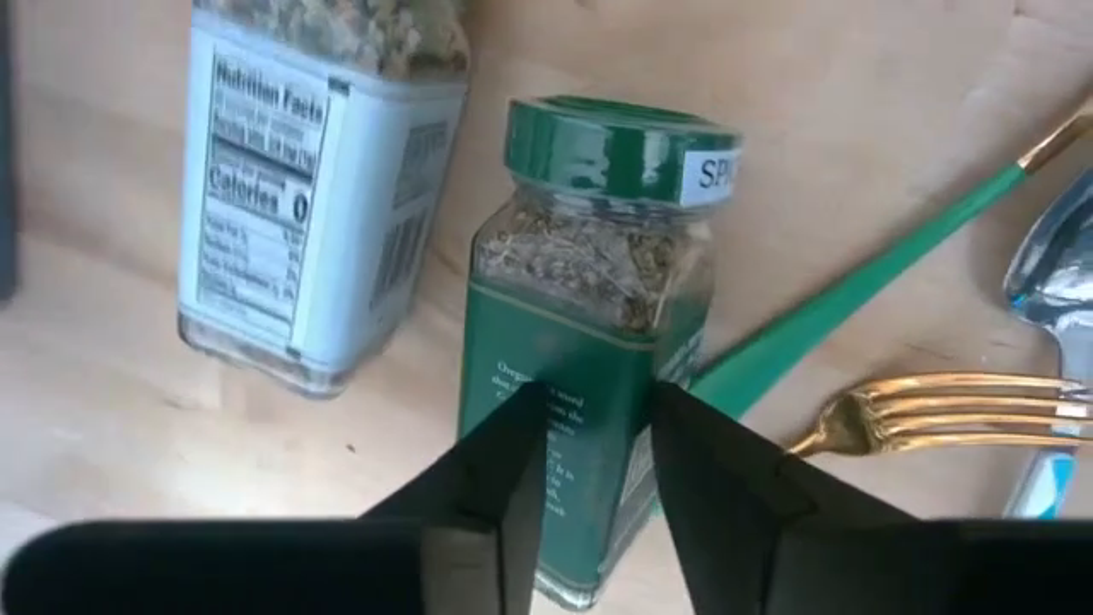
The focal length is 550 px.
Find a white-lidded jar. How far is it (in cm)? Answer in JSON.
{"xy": [316, 188], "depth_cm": 10.2}
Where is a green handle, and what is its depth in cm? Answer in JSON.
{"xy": [854, 291], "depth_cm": 13.0}
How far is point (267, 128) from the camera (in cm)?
9.8
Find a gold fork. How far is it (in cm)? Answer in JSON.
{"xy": [940, 415], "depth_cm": 13.2}
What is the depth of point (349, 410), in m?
0.18
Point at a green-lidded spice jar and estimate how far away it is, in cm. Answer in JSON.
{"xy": [590, 327], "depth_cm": 9.4}
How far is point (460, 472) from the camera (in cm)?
6.9
